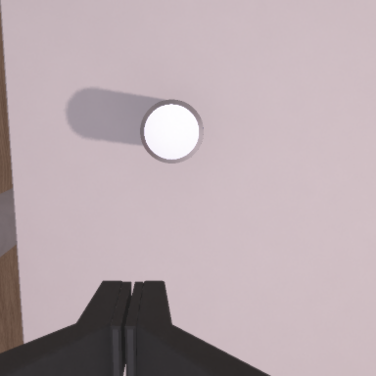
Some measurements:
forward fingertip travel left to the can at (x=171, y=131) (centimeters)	27.7
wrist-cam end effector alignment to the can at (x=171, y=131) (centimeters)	right: 0.7; up: 2.0
